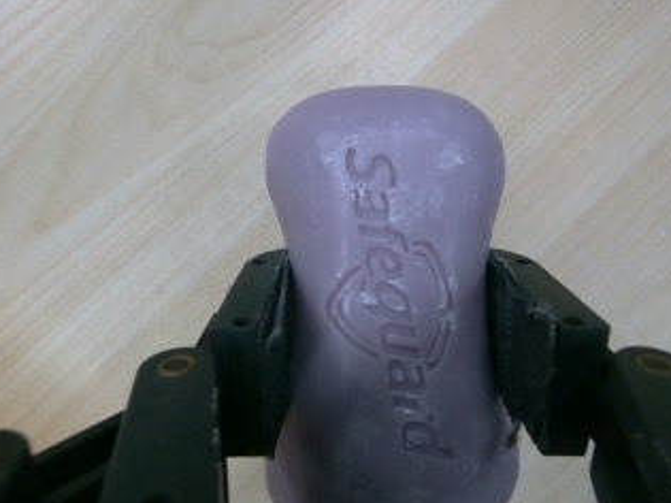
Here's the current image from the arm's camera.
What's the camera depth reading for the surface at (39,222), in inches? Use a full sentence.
Along the camera's viewing axis, the surface at (39,222) is 6.6in out.
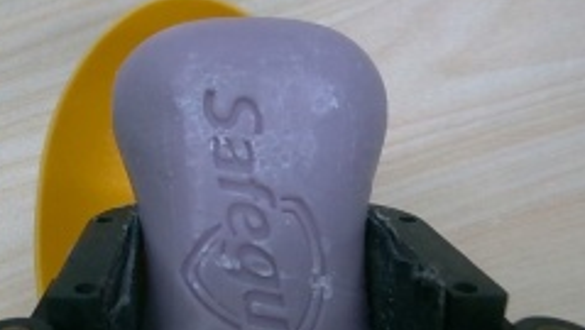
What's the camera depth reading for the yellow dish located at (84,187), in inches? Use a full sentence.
Along the camera's viewing axis, the yellow dish located at (84,187) is 4.9in out.
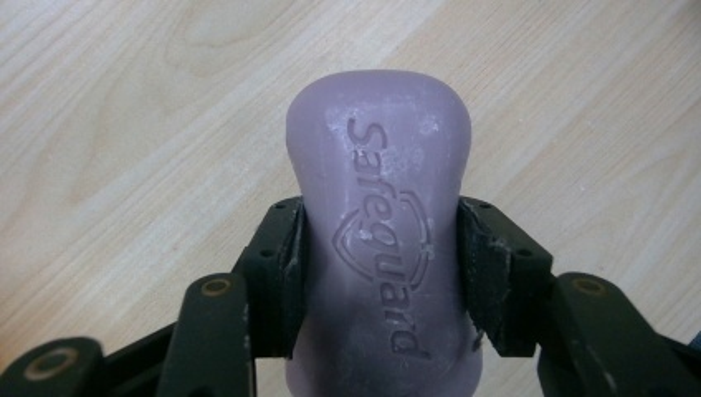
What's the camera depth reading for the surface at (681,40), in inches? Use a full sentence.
Along the camera's viewing axis, the surface at (681,40) is 6.8in out.
